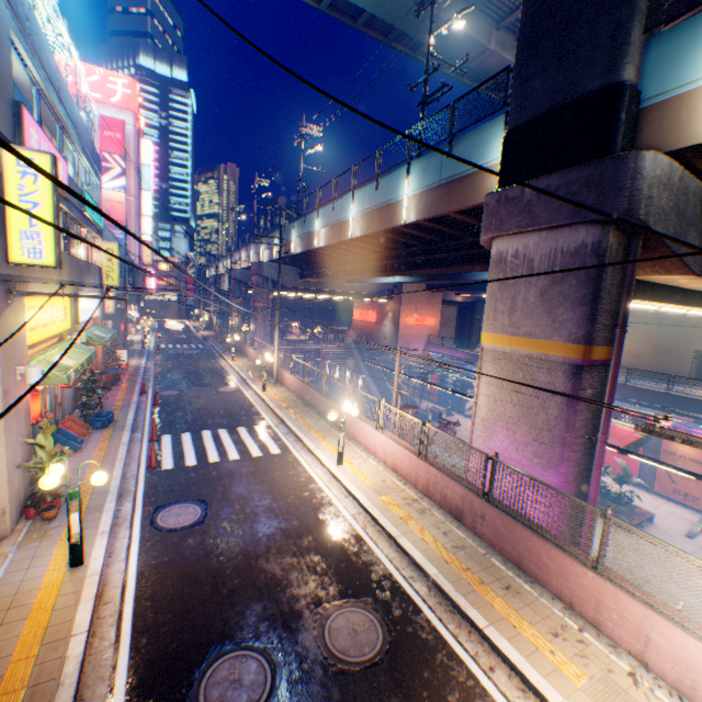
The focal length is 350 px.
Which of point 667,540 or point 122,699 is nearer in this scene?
point 122,699

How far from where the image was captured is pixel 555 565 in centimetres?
719

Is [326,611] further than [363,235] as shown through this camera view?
No

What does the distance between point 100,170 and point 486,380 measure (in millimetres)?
22706

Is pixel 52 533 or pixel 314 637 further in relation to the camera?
pixel 52 533

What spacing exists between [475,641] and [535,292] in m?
7.84

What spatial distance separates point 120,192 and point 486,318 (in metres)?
54.1

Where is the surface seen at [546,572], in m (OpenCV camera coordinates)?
(4.10, 4.63, 7.35)

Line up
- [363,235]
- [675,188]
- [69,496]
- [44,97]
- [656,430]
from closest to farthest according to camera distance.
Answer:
[656,430] → [69,496] → [675,188] → [44,97] → [363,235]

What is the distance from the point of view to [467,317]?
5134 centimetres

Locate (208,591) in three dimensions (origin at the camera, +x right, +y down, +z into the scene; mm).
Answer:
(-2849, 4828, 7039)

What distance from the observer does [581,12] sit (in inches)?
326

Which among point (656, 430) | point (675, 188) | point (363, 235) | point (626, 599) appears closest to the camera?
point (656, 430)

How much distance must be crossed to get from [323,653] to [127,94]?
205 feet

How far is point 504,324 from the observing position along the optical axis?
1011 centimetres

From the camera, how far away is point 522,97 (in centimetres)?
963

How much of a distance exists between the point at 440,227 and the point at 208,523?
45.7ft

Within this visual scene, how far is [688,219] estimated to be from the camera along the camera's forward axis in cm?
839

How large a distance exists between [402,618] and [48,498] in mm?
8920

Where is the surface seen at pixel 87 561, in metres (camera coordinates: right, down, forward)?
(-5.51, 4.39, 7.33)

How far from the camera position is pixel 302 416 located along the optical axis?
17422 millimetres

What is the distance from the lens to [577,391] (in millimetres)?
8508

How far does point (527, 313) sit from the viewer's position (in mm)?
9477
